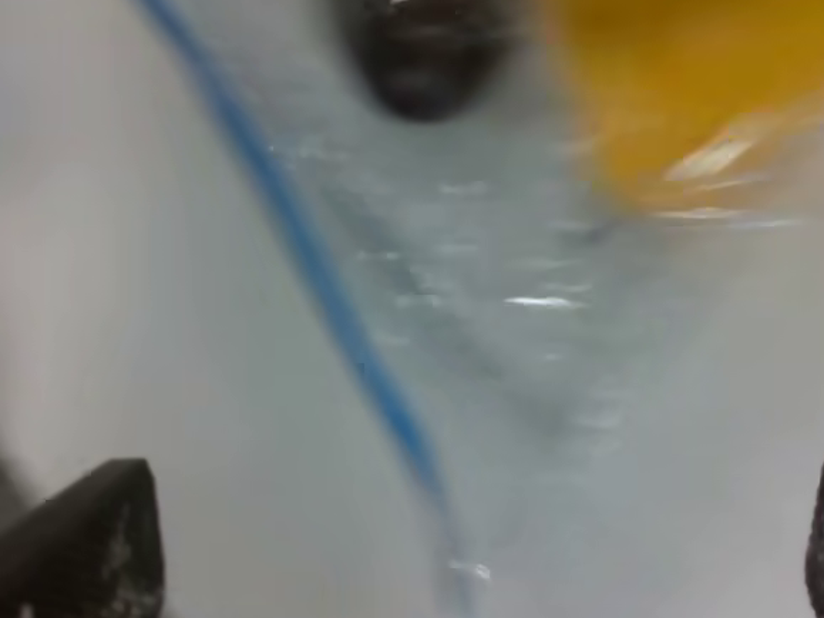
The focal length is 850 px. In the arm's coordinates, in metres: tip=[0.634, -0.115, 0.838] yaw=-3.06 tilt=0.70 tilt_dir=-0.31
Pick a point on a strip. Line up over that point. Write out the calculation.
Strip: pixel (300, 252)
Where the gripper would land: (802, 349)
Offset right in the image ≈ -0.204 m
Offset up in the image ≈ 0.017 m
Image right, in the arm's axes = (cos(yaw), sin(yaw)) = (cos(-3.06), sin(-3.06)) = (-0.997, -0.082)
Image up, in the arm's axes = (-sin(yaw), cos(yaw)) = (0.082, -0.997)
Move = offset right × image right + offset up × image up = -0.204 × (-0.997, -0.082) + 0.017 × (0.082, -0.997) = (0.205, 0.000) m
New position = tip + move = (0.634, -0.115) + (0.205, 0.000) = (0.839, -0.115) m
Distance to move = √(0.205² + 0.000²) = 0.205 m
Lined up before the move (within 0.02 m)? 0.205 ≥ 0.02, so no
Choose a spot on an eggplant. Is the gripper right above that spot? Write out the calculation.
Eggplant: pixel (420, 39)
Where the gripper would land: (802, 349)
Offset right in the image ≈ -0.136 m
Offset up in the image ≈ 0.096 m
Image right, in the arm's axes = (cos(yaw), sin(yaw)) = (cos(-3.06), sin(-3.06)) = (-0.997, -0.082)
Image up, in the arm's axes = (-sin(yaw), cos(yaw)) = (0.082, -0.997)
Move = offset right × image right + offset up × image up = -0.136 × (-0.997, -0.082) + 0.096 × (0.082, -0.997) = (0.143, -0.085) m
New position = tip + move = (0.634, -0.115) + (0.143, -0.085) = (0.777, -0.200) m
Distance to move = √(0.143² + (-0.085)²) = 0.166 m
Lined up (within 0.02 m)? 0.166 ≥ 0.02, so no
